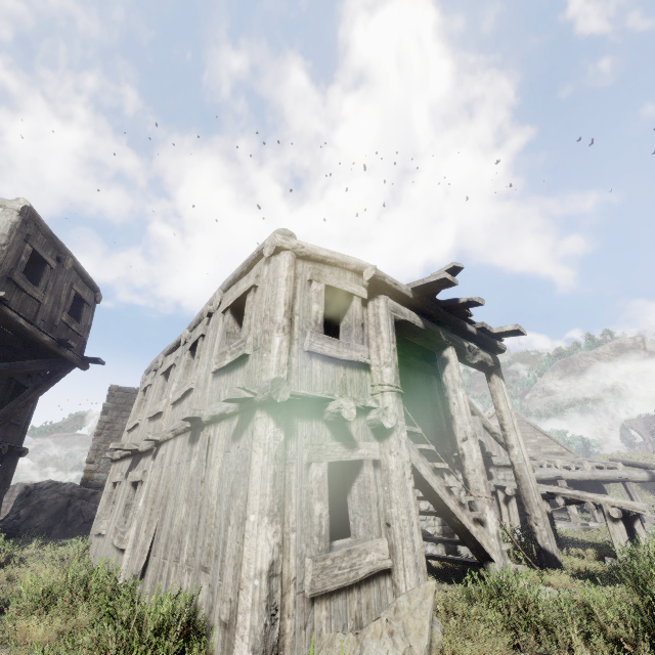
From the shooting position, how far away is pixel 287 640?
316 centimetres

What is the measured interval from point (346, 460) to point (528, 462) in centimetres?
564

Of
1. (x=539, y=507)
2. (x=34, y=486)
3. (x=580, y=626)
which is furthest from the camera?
(x=34, y=486)

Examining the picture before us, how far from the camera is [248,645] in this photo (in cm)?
293

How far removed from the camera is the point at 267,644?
2.98m

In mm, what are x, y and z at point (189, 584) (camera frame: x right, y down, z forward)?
(-1714, 3205, 4078)

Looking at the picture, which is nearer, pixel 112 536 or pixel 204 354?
pixel 204 354

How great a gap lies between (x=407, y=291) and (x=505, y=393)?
13.6 ft

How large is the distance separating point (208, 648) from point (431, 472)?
372 cm

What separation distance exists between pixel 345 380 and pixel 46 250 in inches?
413

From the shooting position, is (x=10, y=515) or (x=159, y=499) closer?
(x=159, y=499)

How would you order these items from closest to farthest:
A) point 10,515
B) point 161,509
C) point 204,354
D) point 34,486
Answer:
point 161,509
point 204,354
point 10,515
point 34,486

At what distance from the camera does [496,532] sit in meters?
5.73

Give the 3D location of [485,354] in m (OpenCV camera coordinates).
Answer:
(4.01, 0.69, 8.31)

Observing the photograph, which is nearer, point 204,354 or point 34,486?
point 204,354

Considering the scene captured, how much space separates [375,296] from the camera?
633 centimetres

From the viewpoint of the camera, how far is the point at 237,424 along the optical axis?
4379mm

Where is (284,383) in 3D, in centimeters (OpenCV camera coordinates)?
(-52, 67, 394)

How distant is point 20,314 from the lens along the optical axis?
29.0 ft

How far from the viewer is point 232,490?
3.86 metres

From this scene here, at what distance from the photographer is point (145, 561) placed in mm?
5383

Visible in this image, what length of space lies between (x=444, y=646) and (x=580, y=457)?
2139cm

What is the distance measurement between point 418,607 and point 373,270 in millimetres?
4807
